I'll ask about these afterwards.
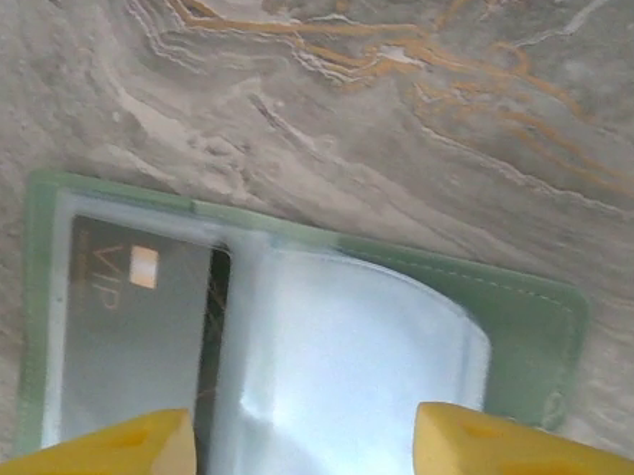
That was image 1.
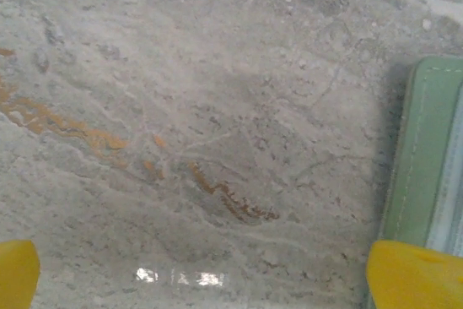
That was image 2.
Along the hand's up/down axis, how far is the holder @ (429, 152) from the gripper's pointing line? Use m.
up 0.028

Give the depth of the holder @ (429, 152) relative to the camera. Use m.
0.090

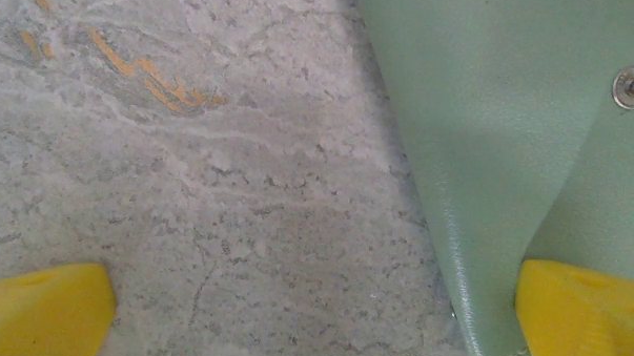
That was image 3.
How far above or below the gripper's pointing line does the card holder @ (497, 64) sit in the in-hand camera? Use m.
up 0.048

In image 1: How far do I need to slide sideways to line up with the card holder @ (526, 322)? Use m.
right 0.052

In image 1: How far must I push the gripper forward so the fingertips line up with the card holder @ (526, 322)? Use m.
0.037

